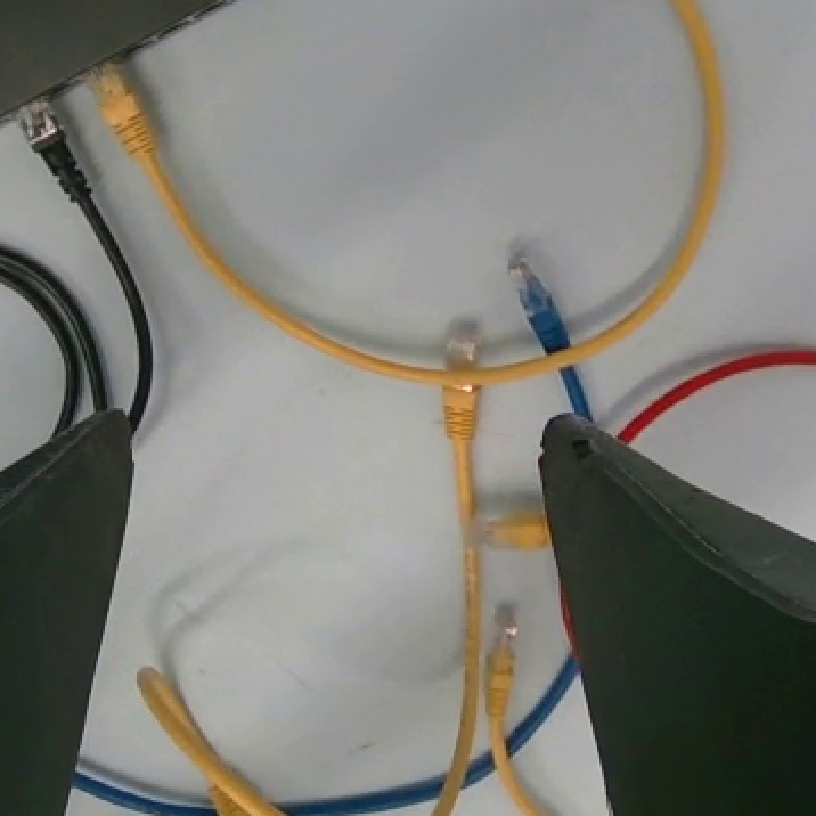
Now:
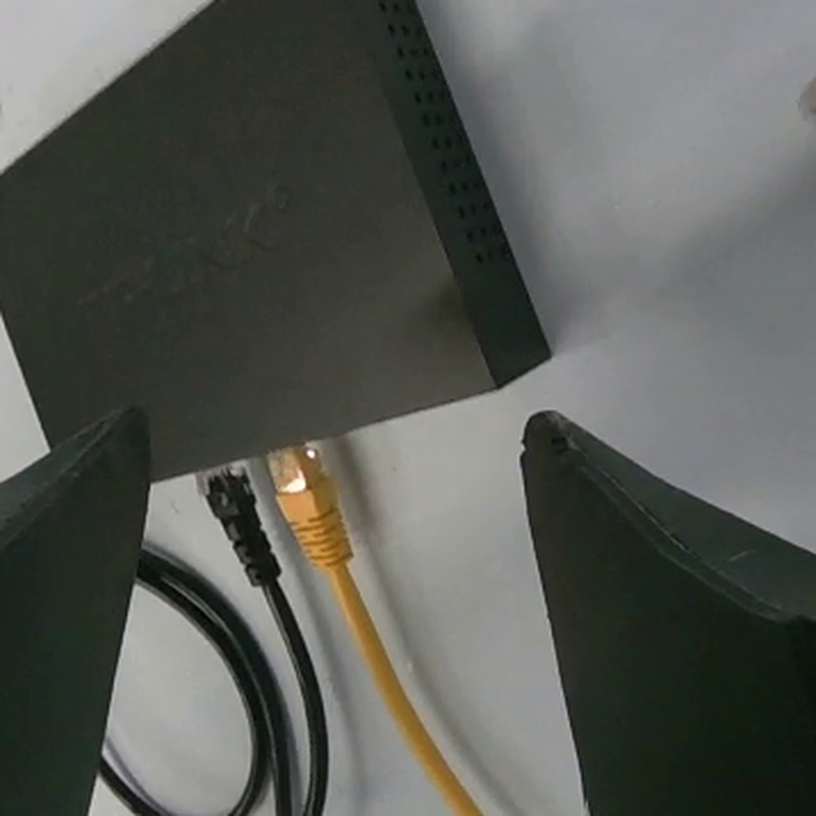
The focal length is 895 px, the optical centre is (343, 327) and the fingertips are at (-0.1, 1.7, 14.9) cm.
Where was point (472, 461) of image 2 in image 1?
[239, 57]
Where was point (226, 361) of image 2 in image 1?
out of view
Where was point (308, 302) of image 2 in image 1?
out of view
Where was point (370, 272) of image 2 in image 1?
out of view
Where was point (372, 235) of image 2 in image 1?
out of view
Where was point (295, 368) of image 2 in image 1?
out of view
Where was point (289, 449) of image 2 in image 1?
[109, 61]
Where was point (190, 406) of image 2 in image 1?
[20, 47]
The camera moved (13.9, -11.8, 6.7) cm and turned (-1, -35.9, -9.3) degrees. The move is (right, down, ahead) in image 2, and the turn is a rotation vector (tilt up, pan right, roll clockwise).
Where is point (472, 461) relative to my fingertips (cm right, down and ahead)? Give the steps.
Match in image 1: (239, 57)
Lens distortion: small
Without the rotation = (239, 57) rotated by (1, 35.9, 9.3) degrees = (902, 32)
Disparity in x = 902 - 472 = 430 px
Pixels from centre = 902 - 343 = 559 px
Depth = (focal length × move right - pixels from centre × move ahead) / disparity = (895 × 13.9 - 559 × 6.7) / 430 = (12440.5 - 3745.3) / 430 = 8695.2 / 430 = 20.2 cm
Right of the camera = (x - centre x) × depth / focal length = (472 - 343) × 20.2 / 895 = 2.9 cm
Down from the camera = (y - centre y) × depth / focal length = (461 - 327) × 20.2 / 895 = 3.0 cm
Offset = (right, down, depth) - fingertips = (2.9, 3.0, 20.2) - (-0.1, 1.7, 14.9) = (3.0, 1.3, 5.3) cm
Between the fingers? no
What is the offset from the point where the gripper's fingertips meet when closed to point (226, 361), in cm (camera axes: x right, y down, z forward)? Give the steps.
Match in image 1: out of view, so can't triangulate
Depth ≈ 21.0 cm
Right of the camera = (x - centre x) × depth / focal length = (226 - 343) × 21.0 / 895 = -2.7 cm
Down from the camera = (y - centre y) × depth / focal length = (361 - 327) × 21.0 / 895 = 0.8 cm
Offset = (right, down, depth) - fingertips = (-2.7, 0.8, 21.0) - (-0.1, 1.7, 14.9) = (-2.6, -0.9, 6.1) cm
Between the fingers? no
